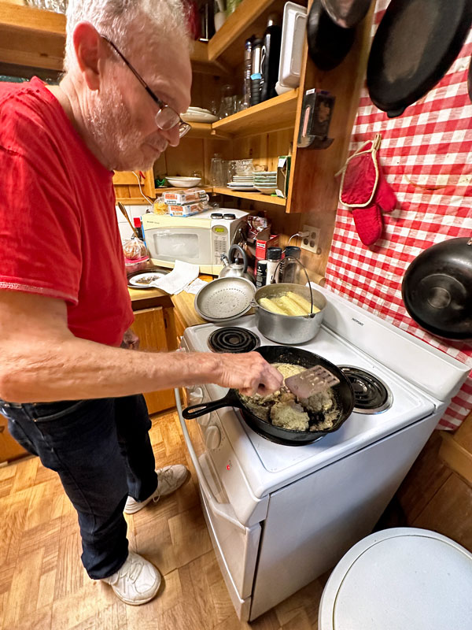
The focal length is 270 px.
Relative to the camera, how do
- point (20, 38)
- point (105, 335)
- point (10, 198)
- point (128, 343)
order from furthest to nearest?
1. point (20, 38)
2. point (128, 343)
3. point (105, 335)
4. point (10, 198)

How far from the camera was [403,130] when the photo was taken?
0.78 metres

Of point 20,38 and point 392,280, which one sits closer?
point 392,280

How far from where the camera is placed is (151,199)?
5.76 feet

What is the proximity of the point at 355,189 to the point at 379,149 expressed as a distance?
4.9 inches

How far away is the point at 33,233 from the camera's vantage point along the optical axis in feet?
1.34

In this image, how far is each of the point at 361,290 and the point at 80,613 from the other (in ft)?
5.00

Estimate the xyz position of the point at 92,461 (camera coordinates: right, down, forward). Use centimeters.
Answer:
(-39, 40, 74)

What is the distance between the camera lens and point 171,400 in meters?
1.70

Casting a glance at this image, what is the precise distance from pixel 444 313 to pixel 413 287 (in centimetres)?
11

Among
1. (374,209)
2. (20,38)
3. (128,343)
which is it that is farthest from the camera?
(20,38)

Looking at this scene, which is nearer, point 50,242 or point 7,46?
point 50,242

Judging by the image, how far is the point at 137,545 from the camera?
1145mm

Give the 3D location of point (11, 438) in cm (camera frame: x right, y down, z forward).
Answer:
(-113, 62, 137)

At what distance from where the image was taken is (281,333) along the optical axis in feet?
2.96

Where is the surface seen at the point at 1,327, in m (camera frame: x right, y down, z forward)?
(-0.36, 0.02, 0.41)

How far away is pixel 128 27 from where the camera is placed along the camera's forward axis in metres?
0.47

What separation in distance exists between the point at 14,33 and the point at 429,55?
1.68 m

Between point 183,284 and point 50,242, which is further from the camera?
point 183,284

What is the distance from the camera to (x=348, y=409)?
60 centimetres

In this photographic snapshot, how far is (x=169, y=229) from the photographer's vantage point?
1.51 meters

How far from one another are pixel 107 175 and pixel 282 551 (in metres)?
1.05

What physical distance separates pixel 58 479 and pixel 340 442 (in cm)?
147
